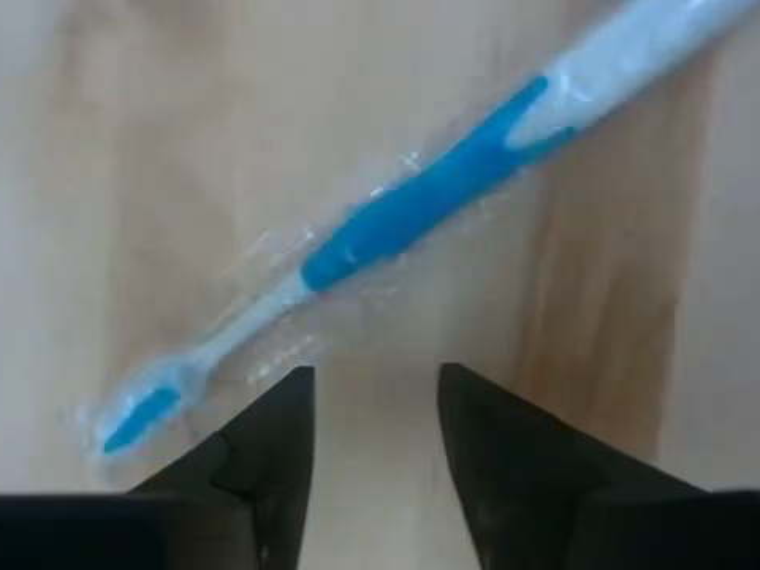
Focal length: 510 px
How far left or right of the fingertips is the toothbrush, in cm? right 5.0
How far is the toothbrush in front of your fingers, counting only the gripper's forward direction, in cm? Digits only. 0.9
